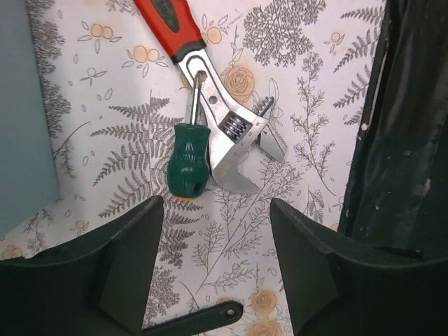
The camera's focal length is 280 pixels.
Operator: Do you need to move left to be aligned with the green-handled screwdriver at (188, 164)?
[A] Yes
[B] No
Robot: [A]
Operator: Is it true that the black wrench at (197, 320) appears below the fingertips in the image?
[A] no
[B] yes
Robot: [B]
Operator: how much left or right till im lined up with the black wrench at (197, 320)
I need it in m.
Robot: left: 0.02m
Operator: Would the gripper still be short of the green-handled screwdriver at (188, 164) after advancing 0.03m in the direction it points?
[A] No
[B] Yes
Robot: [B]
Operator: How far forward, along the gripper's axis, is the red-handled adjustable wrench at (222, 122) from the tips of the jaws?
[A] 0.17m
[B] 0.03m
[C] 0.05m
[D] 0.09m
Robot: [D]
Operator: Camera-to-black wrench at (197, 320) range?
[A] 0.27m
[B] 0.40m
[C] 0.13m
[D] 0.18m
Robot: [A]
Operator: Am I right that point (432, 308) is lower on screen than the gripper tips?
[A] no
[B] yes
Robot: [B]
